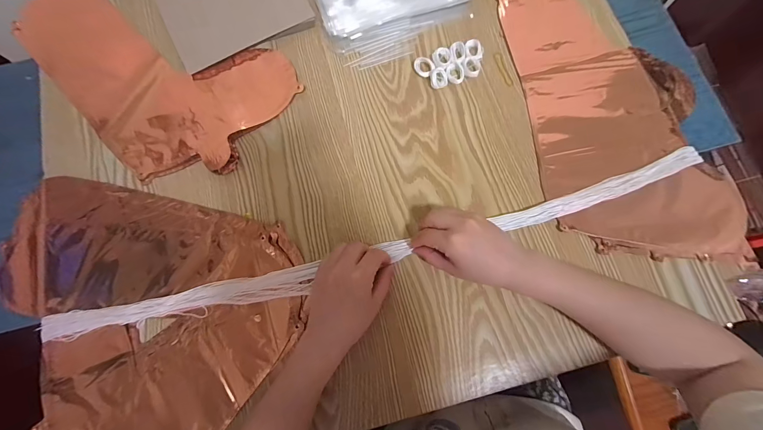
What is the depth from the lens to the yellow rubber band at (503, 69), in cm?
43.2
